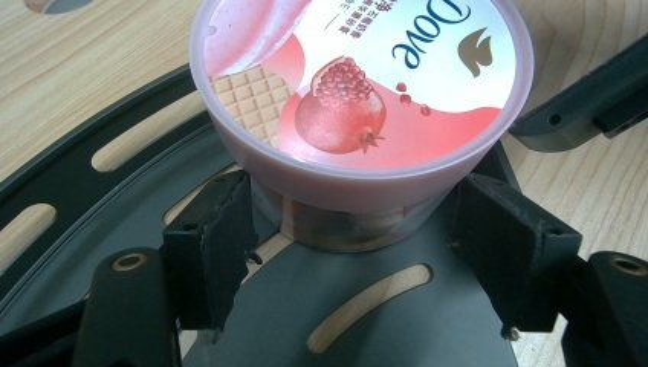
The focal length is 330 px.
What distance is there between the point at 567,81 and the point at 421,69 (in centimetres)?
14.5

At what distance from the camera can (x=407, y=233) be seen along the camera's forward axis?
5.37 inches

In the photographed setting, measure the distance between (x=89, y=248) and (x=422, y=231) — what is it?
5.53 inches

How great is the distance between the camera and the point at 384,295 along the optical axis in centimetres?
13.1

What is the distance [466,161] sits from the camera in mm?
80

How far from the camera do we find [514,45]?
94mm

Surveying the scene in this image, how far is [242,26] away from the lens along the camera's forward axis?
95 mm

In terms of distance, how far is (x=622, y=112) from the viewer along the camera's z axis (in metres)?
0.09

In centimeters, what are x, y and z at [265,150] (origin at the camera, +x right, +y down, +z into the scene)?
(-1.4, -0.8, 7.9)

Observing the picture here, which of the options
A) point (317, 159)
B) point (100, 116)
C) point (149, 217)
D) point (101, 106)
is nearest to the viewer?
point (317, 159)

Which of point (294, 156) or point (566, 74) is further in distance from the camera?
point (566, 74)

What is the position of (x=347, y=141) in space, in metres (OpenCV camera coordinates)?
(0.006, -0.010, 0.080)

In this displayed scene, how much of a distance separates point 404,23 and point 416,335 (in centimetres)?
10.8

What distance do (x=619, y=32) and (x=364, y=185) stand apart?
0.23m

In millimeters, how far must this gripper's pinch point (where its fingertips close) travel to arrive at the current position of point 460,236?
36

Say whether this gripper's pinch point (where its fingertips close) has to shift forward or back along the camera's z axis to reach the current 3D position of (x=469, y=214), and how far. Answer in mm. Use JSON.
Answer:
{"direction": "back", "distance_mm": 22}

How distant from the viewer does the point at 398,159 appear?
78 mm

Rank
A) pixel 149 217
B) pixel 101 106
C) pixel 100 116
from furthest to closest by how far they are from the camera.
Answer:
1. pixel 101 106
2. pixel 149 217
3. pixel 100 116

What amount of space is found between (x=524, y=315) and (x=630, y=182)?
0.13 m

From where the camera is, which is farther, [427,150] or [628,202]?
[628,202]

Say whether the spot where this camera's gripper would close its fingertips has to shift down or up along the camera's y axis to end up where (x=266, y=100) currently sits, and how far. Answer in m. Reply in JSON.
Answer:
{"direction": "up", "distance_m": 0.029}

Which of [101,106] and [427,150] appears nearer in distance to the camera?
[427,150]

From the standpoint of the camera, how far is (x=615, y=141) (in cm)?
16.5

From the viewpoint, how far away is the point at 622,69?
8.4cm

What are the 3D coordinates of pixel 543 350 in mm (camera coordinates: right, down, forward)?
(82, 63, 124)

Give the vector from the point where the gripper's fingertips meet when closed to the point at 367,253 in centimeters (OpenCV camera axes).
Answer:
(0.8, 2.1, 2.5)

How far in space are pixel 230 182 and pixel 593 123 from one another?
0.10 meters
